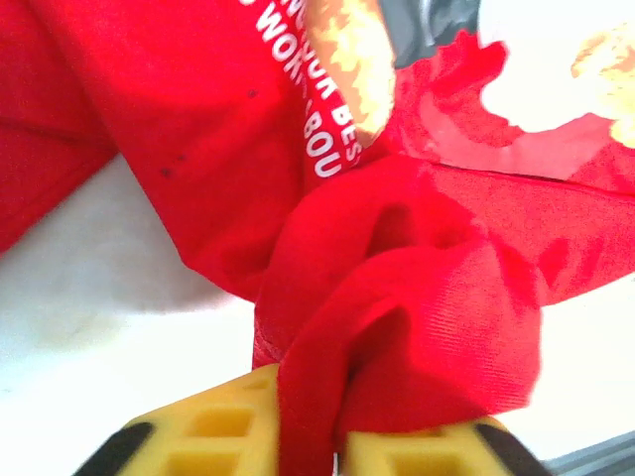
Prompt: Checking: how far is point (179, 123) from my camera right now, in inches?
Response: 4.8 in

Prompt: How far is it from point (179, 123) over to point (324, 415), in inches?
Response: 3.9 in

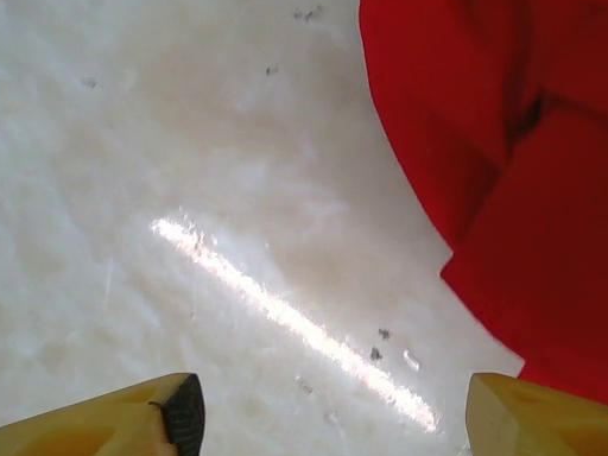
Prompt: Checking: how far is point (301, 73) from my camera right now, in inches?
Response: 6.0 in

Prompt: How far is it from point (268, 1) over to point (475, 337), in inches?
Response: 5.1 in

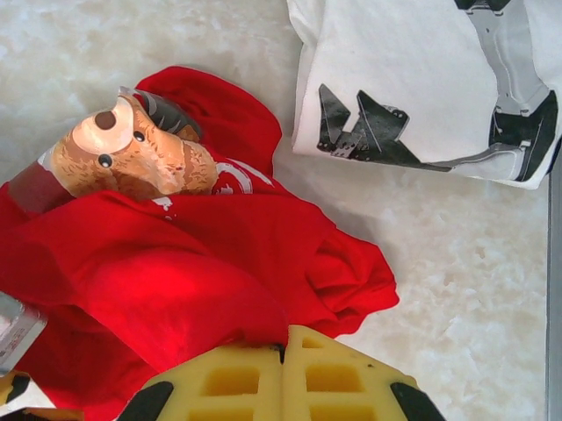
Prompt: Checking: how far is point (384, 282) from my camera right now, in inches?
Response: 12.4 in

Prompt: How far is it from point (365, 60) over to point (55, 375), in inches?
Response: 14.6 in

